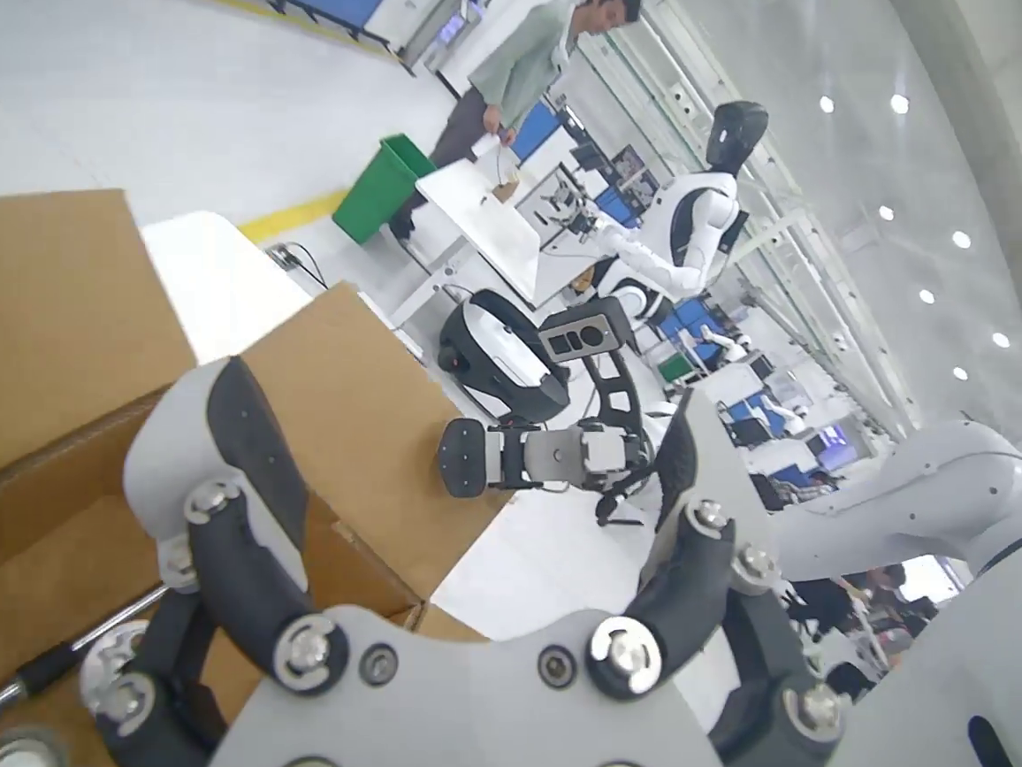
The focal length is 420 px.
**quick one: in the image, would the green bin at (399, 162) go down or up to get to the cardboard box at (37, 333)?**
down

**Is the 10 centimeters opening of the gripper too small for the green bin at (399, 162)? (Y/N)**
Y

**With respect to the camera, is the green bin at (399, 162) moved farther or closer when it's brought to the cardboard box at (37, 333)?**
closer

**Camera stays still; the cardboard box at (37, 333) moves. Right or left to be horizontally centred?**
right

